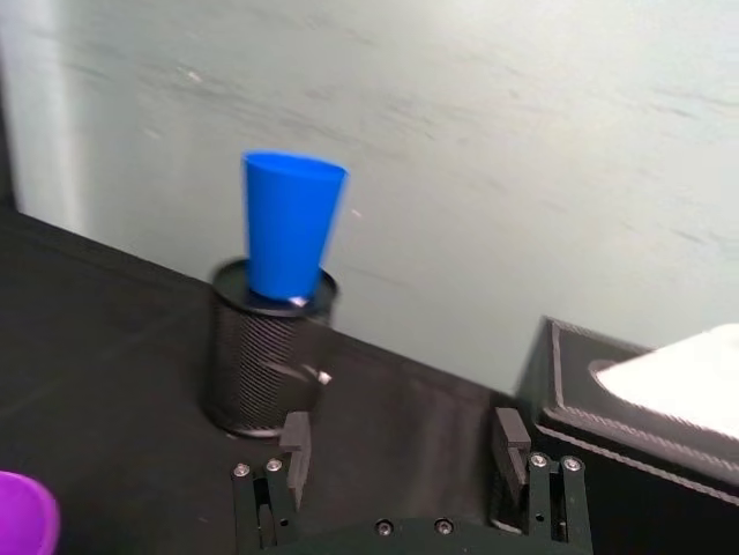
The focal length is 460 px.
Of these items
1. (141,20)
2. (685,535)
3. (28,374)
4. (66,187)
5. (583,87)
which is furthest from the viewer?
(66,187)

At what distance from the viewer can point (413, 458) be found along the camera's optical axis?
317mm

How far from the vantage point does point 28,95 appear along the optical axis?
0.892m

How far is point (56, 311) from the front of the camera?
0.391m

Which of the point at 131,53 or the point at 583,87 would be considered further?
the point at 131,53

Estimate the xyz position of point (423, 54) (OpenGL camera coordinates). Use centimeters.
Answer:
(7.1, 29.3, -59.5)

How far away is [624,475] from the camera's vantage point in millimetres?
230

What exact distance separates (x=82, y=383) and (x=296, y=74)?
521 mm

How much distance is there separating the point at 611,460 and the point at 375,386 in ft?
0.636

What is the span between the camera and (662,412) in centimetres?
25.9

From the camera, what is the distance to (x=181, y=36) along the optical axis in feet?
2.375

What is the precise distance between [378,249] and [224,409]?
0.437 meters

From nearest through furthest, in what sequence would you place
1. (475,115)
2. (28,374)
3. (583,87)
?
(28,374) → (583,87) → (475,115)

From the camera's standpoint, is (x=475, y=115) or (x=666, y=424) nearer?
(x=666, y=424)

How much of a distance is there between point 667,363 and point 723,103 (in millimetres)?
391

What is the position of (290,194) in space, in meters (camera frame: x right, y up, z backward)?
(-0.044, 0.046, -0.252)

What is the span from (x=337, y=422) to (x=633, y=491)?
0.190 meters

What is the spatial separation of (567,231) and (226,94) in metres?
0.556

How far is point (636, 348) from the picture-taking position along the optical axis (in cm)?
32.8

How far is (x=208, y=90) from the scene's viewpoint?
735 millimetres

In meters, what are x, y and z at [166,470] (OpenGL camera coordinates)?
(-0.121, -0.115, -0.269)

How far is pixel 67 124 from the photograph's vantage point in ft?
2.890

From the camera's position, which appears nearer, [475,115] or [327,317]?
[327,317]
